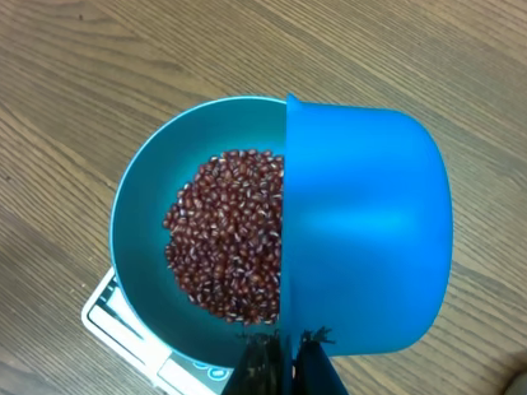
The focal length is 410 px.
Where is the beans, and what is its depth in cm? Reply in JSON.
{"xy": [220, 238], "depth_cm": 29.3}
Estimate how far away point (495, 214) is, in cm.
35.2
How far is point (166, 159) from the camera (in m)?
0.280
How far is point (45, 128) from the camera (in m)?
0.365
